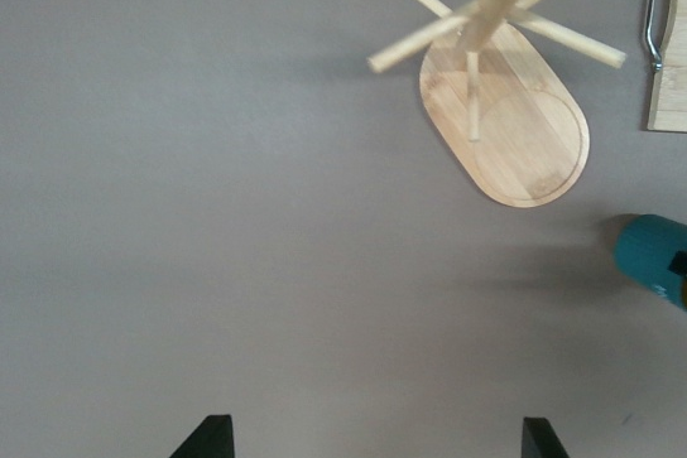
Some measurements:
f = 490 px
If the dark teal cup at x=659, y=251 were pushed directly toward the centre of the photo, which way would it move in the image, left or right?
left
Taking x to grow rightward, would the offset dx = x_centre - x_object for the wooden rack at x=518, y=124 be negative or positive?
negative
Poking the wooden rack at x=518, y=124 so it moves toward the image's vertical centre line: left or right side?
right
